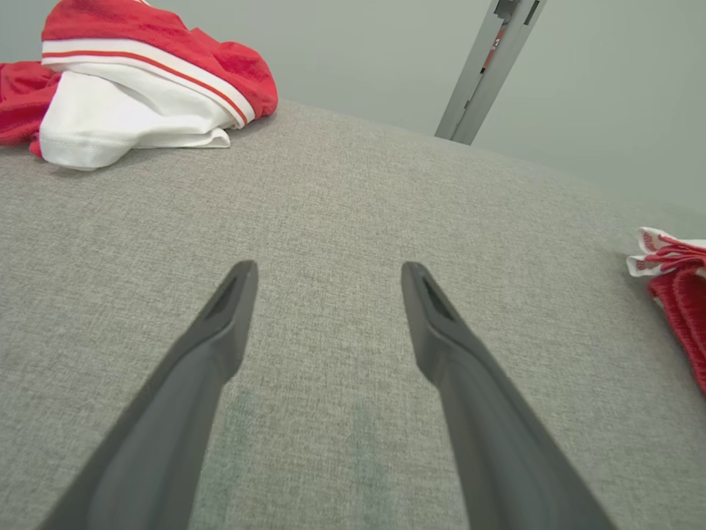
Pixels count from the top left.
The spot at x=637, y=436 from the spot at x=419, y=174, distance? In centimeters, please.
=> 21.4 centimeters.
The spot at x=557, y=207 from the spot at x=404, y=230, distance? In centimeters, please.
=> 16.7 centimeters.
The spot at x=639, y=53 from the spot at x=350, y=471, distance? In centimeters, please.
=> 77.6 centimeters.
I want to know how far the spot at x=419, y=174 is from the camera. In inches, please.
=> 11.8 inches.
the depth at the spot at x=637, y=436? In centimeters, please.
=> 17.7 centimeters.
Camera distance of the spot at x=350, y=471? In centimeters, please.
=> 13.5 centimeters.
